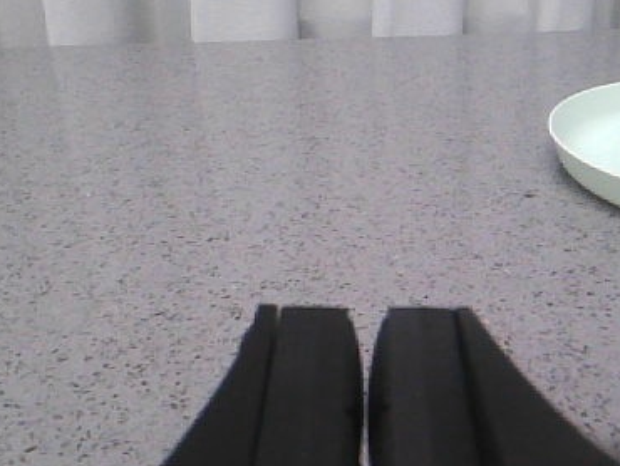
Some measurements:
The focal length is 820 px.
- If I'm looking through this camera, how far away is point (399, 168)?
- 421 mm
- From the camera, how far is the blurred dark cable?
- not in the image
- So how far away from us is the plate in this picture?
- 426 mm
